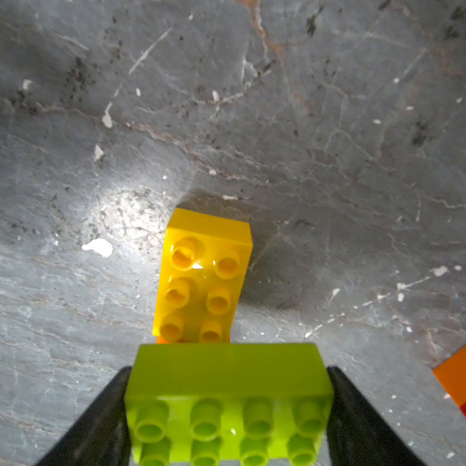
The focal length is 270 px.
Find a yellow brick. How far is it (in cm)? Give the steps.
Location: (208, 244)
Opposite edges: (160, 272), (241, 289)
Size in the image = √((241 − 160)² + (289 − 272)²) = 83 px
True size ≈ 3.2 cm
Depth = focal length × true size / size in the image = 270 × 3.2 / 83 = 10.4 cm
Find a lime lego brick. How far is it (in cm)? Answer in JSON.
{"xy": [218, 401], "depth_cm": 8.5}
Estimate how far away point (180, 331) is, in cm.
10.8
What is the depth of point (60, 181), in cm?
10.7
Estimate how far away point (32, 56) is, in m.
0.09
